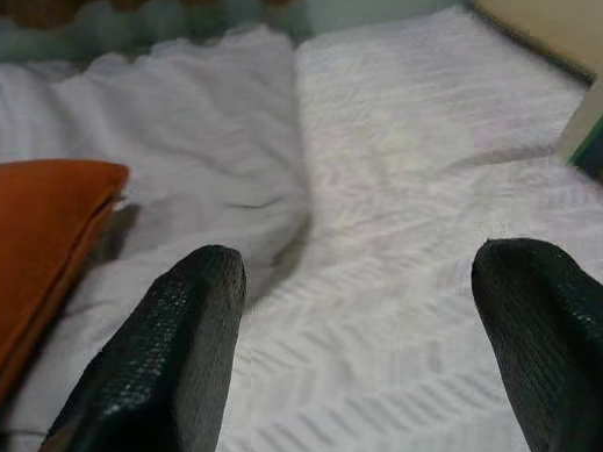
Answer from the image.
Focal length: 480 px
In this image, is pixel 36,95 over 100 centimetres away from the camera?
nope
